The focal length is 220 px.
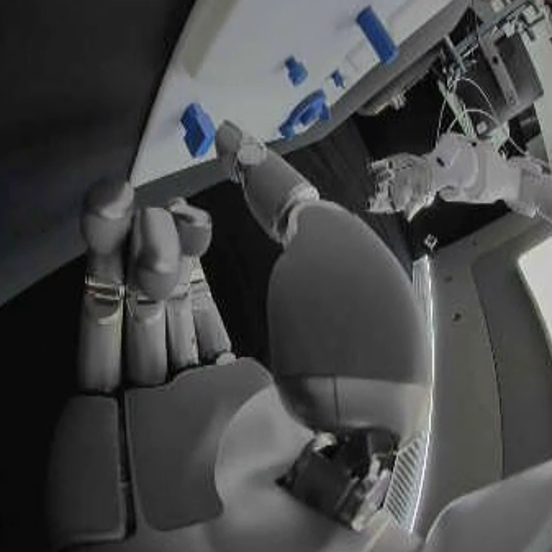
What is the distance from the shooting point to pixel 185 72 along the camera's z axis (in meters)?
0.09

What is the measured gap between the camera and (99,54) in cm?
5.2

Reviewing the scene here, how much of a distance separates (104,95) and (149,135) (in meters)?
0.04

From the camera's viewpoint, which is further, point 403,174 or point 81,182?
point 403,174

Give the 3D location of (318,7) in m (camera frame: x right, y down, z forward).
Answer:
(0.031, -0.120, 0.087)

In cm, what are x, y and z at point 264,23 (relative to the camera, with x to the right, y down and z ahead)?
(-0.1, -9.9, 7.9)

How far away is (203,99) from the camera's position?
0.406 ft

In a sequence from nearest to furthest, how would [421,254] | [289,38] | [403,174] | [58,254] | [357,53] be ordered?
1. [289,38]
2. [58,254]
3. [357,53]
4. [403,174]
5. [421,254]

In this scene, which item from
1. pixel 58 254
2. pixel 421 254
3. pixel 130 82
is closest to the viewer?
pixel 130 82

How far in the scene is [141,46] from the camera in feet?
0.21

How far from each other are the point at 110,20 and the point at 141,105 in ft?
0.18

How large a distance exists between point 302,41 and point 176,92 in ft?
0.29

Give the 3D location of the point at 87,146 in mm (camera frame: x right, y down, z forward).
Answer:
(-110, -59, 88)

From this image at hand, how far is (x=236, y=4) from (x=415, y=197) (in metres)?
0.40

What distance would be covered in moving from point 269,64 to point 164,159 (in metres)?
0.11

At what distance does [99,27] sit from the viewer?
4.3 cm

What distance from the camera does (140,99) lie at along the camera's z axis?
0.303 feet

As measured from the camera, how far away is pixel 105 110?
79mm

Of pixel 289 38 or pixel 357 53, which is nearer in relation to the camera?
pixel 289 38

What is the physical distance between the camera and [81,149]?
0.281ft

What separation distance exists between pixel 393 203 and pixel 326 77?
23.8cm

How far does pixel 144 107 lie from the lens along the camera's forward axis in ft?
0.33

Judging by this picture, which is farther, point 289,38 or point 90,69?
point 289,38
